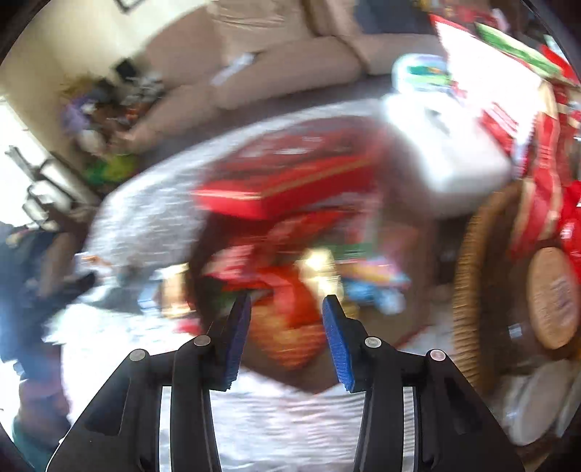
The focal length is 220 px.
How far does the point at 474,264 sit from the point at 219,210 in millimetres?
256

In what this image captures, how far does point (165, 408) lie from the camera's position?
0.217m

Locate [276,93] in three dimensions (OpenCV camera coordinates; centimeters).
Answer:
(-3.5, -60.8, 77.4)

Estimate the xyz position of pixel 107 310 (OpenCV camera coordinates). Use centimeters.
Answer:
(-37.6, 14.6, 34.6)

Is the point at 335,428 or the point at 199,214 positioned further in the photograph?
the point at 199,214

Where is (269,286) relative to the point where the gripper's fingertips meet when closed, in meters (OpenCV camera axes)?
(-0.017, 0.008, 0.091)

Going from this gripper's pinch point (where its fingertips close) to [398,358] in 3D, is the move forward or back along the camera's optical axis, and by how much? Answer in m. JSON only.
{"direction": "back", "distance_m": 0.066}

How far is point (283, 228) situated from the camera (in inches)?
8.97

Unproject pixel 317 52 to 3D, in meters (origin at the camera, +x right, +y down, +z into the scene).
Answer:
(0.137, -0.809, 0.695)

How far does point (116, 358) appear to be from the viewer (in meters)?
0.281

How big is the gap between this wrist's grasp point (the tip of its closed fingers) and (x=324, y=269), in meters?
0.088

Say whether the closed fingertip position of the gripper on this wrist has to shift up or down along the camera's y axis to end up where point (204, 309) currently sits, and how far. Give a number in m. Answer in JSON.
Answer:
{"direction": "down", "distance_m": 0.038}

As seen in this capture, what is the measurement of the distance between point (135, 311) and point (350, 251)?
363mm

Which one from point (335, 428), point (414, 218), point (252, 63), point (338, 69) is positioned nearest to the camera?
point (335, 428)

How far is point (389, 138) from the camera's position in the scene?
0.202 meters

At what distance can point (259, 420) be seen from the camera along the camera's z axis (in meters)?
0.186

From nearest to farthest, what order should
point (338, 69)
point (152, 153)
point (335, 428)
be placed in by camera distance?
point (335, 428) < point (338, 69) < point (152, 153)

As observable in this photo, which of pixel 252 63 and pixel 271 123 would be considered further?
pixel 252 63

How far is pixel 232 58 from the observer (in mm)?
948

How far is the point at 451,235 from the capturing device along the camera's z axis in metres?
0.215

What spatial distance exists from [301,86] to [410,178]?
762 millimetres

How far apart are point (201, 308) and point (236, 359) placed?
162 mm

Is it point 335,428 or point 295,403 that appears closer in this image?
point 335,428

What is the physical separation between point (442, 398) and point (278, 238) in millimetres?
202

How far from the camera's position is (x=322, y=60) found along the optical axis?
2.197 ft

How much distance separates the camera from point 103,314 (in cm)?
34.5

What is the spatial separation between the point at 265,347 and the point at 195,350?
0.153 m
